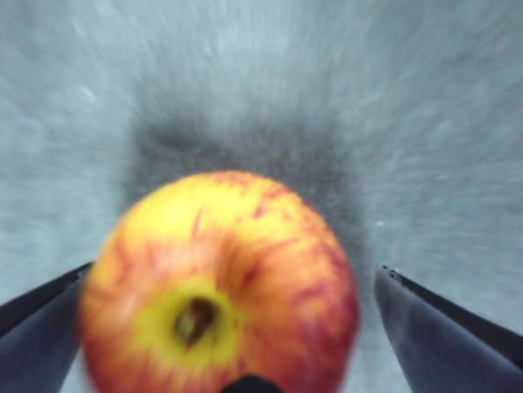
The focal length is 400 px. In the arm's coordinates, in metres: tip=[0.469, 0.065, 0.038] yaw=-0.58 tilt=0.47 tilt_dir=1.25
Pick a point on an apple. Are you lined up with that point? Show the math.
Apple: at (218, 291)
Where the gripper would land: (245, 273)
Offset right in the image ≈ -0.001 m
Offset up in the image ≈ 0.001 m
Image right, in the arm's axes = (cos(yaw), sin(yaw)) = (cos(-0.58), sin(-0.58)) = (0.836, -0.548)
Image up, in the arm's axes = (-sin(yaw), cos(yaw)) = (0.548, 0.836)
Move = offset right * image right + offset up * image up = -0.001 * (0.836, -0.548) + 0.001 * (0.548, 0.836) = (0.000, 0.001) m
Target = tip + move = (0.469, 0.065) + (0.000, 0.001) = (0.469, 0.066) m
Length of the move = sqrt(0.000^2 + 0.001^2) = 0.001 m
Lined up (within 0.02 m)? 0.001 < 0.02, so yes
